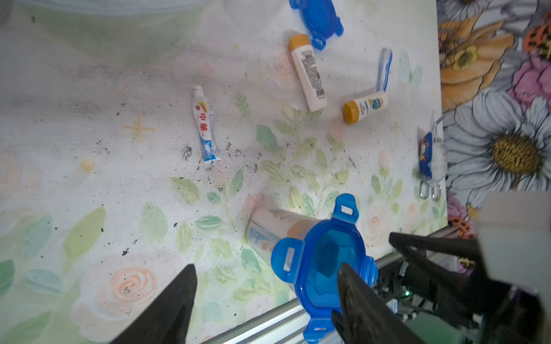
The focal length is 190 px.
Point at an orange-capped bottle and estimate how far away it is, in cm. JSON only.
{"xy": [308, 73], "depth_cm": 32.6}
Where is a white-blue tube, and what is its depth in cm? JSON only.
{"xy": [205, 125], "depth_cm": 25.4}
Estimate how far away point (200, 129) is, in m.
0.253
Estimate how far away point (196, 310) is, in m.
0.258
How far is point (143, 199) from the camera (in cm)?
23.3
